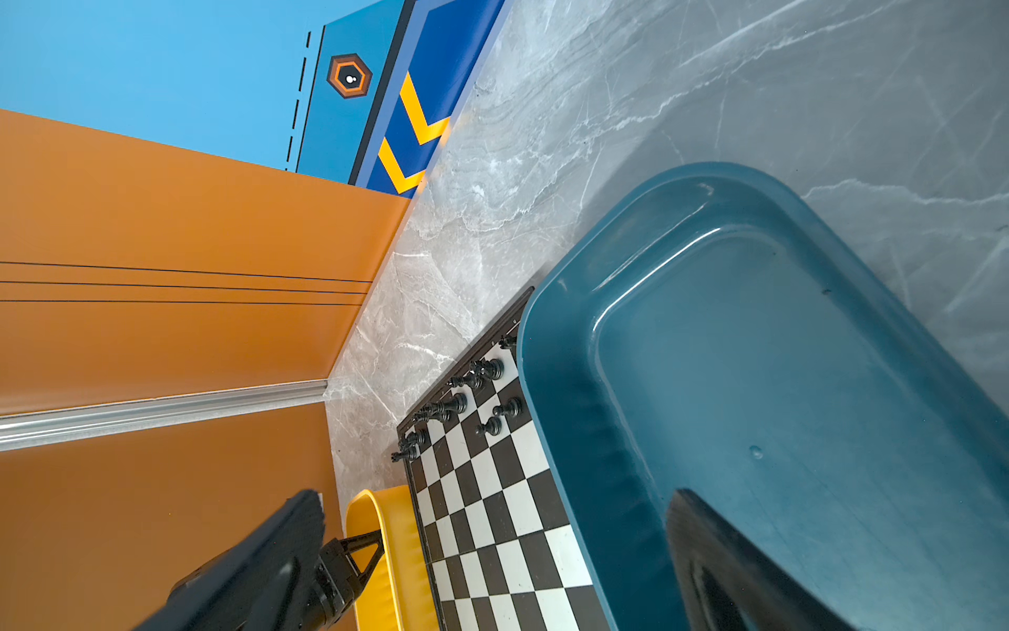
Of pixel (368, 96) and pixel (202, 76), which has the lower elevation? Pixel (368, 96) is lower.
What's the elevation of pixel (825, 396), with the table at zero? Its height is 0.0 cm.
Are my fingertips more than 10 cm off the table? yes
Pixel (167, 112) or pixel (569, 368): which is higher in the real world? It's pixel (167, 112).
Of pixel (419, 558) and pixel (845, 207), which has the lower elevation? Pixel (845, 207) is lower.
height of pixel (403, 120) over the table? Its height is 3.6 cm.
